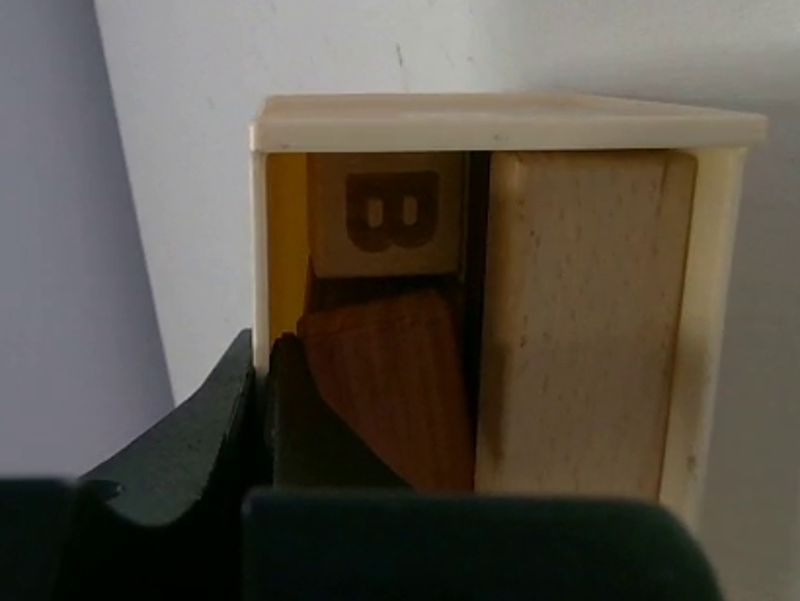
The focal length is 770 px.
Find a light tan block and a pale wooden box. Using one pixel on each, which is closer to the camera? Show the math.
Light tan block: at (383, 209), depth: about 13.8 cm
Pale wooden box: at (299, 125), depth: about 11.1 cm
Compare the depths: 11.1 < 13.8
Closer: pale wooden box
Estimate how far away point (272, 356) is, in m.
0.124
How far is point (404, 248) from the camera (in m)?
0.139
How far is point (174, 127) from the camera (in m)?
0.440
